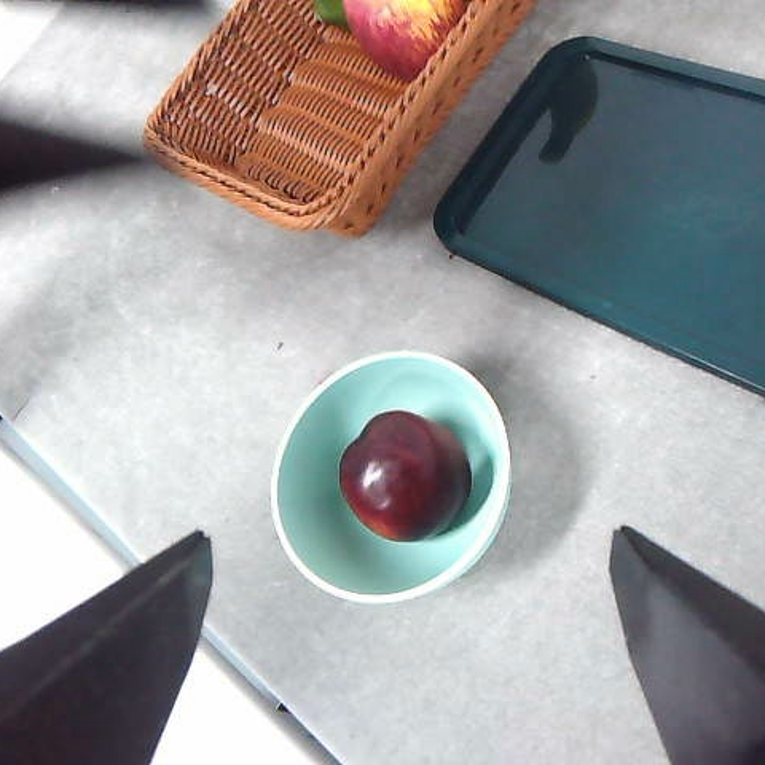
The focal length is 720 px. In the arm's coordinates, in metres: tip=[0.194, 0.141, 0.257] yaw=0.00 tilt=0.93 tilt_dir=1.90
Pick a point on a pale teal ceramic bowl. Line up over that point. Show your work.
Pale teal ceramic bowl: pixel (354, 564)
Spot straight below the gripper: (620, 682)
Error right in the image ~ -0.111 m
Error up in the image ~ 0.051 m
Image right, in the arm's axes = (cos(yaw), sin(yaw)) = (cos(0.00), sin(0.00)) = (1.000, 0.000)
Image up, in the arm's axes = (-sin(yaw), cos(yaw)) = (0.000, 1.000)
Move = error right * image right + error up * image up = -0.111 * (1.000, 0.000) + 0.051 * (0.000, 1.000) = (-0.111, 0.051) m
New position = tip + move = (0.194, 0.141) + (-0.111, 0.051) = (0.083, 0.192) m
Length of the move = sqrt((-0.111)**2 + 0.051**2) = 0.122 m
Already lined up (within 0.02 m)? 0.122 >= 0.02, so no
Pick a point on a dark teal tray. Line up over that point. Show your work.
Dark teal tray: pixel (714, 214)
Spot straight below the gripper: (620, 682)
Error right in the image ~ 0.079 m
Error up in the image ~ 0.224 m
Image right, in the arm's axes = (cos(yaw), sin(yaw)) = (cos(0.00), sin(0.00)) = (1.000, 0.000)
Image up, in the arm's axes = (-sin(yaw), cos(yaw)) = (0.000, 1.000)
Move = error right * image right + error up * image up = 0.079 * (1.000, 0.000) + 0.224 * (0.000, 1.000) = (0.079, 0.224) m
New position = tip + move = (0.194, 0.141) + (0.079, 0.224) = (0.273, 0.365) m
Length of the move = sqrt(0.079**2 + 0.224**2) = 0.238 m
Already lined up (within 0.02 m)? 0.238 >= 0.02, so no
